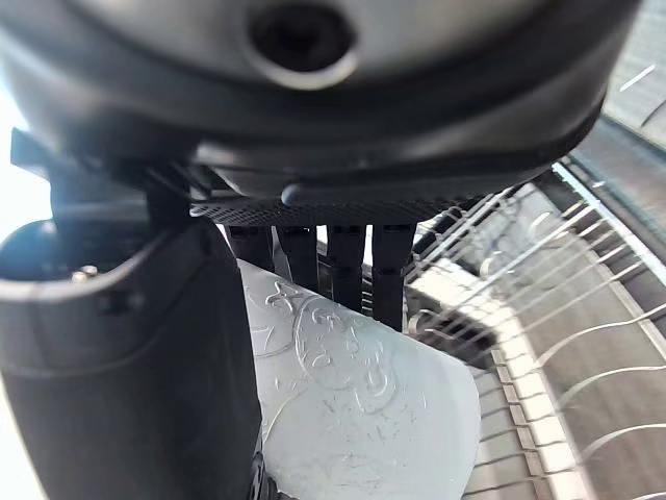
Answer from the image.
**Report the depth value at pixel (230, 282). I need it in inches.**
Estimated at 2.5 inches.

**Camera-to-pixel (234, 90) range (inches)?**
Pixel (234, 90) sits about 1.8 inches away.

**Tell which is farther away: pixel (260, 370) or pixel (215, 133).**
Pixel (260, 370) is the farther one.

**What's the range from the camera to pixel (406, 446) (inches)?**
3.5 inches from the camera.

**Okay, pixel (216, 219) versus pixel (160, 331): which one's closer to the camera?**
Closer: pixel (160, 331)

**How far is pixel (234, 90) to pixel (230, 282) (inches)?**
Somewhere around 1.4 inches.

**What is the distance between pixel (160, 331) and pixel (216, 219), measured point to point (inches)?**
About 1.3 inches.

